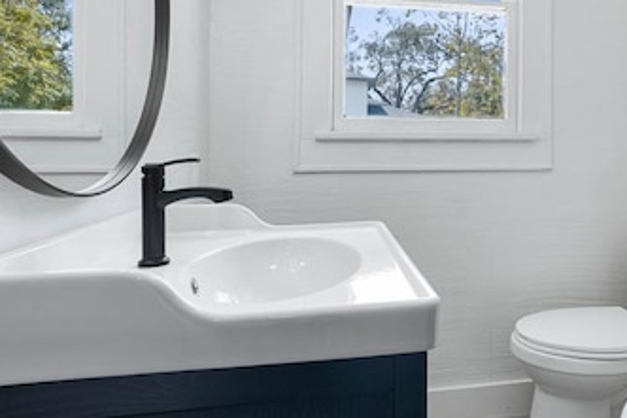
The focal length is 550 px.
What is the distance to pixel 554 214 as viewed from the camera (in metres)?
2.10

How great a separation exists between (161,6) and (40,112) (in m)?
0.60

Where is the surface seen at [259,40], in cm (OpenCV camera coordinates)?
(-18, -61, 203)

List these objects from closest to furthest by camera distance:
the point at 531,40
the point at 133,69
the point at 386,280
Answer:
1. the point at 386,280
2. the point at 133,69
3. the point at 531,40

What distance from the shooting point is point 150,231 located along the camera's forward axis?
1058 mm

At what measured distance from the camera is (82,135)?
1.05 m

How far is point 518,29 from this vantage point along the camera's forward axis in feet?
6.75

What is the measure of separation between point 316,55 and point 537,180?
995 millimetres

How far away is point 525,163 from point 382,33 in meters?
0.77

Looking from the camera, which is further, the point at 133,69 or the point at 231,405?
the point at 133,69

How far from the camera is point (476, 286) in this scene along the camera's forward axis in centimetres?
213

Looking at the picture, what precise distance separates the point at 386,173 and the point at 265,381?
1.42 meters

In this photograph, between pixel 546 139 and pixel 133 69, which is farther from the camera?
pixel 546 139

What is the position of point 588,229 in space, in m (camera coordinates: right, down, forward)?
(1.12, 0.09, 2.10)

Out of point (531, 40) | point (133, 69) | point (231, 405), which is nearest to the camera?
point (231, 405)

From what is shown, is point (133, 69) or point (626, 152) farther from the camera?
point (626, 152)

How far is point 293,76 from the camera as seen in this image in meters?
2.04

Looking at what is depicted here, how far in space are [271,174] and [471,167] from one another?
2.49 feet

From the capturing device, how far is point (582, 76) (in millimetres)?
2048

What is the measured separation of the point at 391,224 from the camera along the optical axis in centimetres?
210

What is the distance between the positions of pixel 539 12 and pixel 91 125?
5.62 feet

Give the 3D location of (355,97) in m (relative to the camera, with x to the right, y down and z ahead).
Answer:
(0.17, -0.43, 2.12)

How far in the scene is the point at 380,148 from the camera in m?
2.08
